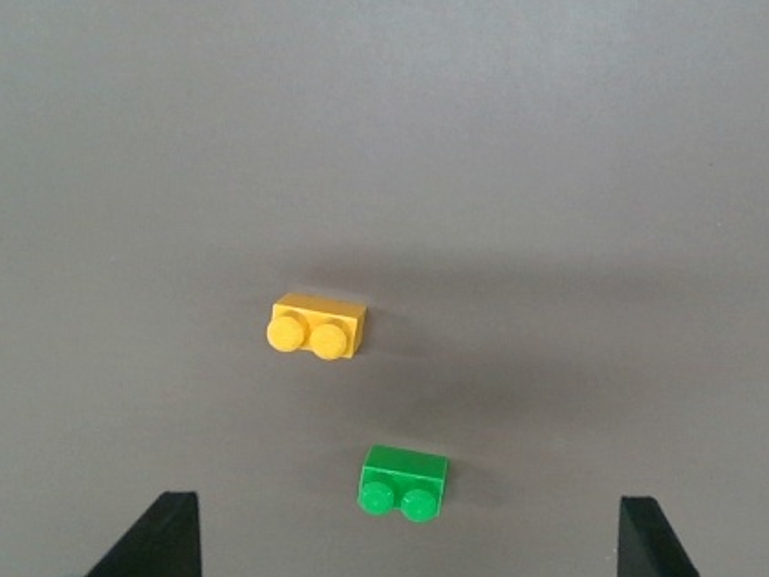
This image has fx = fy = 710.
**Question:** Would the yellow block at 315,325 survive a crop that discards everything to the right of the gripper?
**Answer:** yes

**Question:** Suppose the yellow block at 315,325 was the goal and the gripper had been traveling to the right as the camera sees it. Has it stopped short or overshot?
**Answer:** overshot

